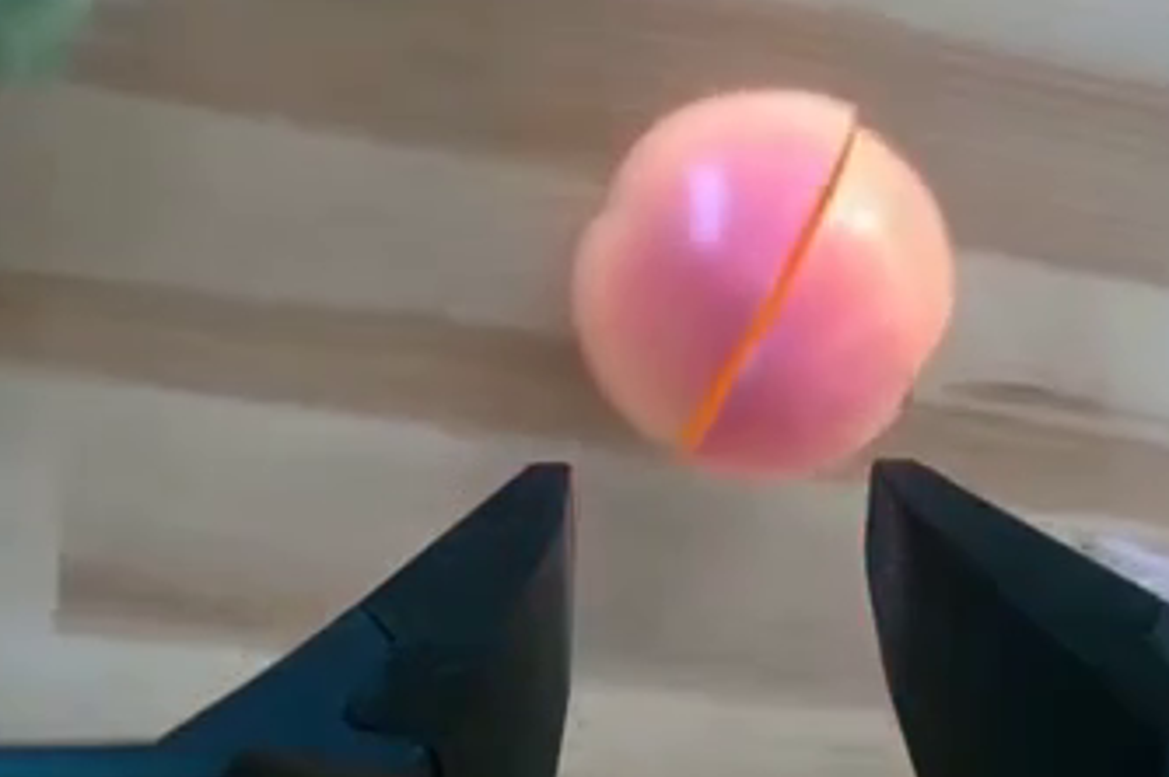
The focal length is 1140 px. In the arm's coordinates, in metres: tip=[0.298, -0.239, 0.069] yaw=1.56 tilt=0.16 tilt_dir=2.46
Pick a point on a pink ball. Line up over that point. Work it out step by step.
Pink ball: at (764, 260)
Going straight down, the gripper lands at: (672, 385)
Error right in the image ≈ 0.011 m
Error up in the image ≈ 0.017 m
Image right, in the arm's axes = (cos(yaw), sin(yaw)) = (cos(1.56), sin(1.56)) = (0.011, 1.000)
Image up, in the arm's axes = (-sin(yaw), cos(yaw)) = (-1.000, 0.011)
Move = error right × image right + error up × image up = 0.011 × (0.011, 1.000) + 0.017 × (-1.000, 0.011) = (-0.017, 0.011) m
Target = tip + move = (0.298, -0.239) + (-0.017, 0.011) = (0.281, -0.228) m
Length of the move = √((-0.017)² + 0.011²) = 0.02025 m
Already lined up (within 0.02 m)? 0.02025 ≥ 0.02, so no
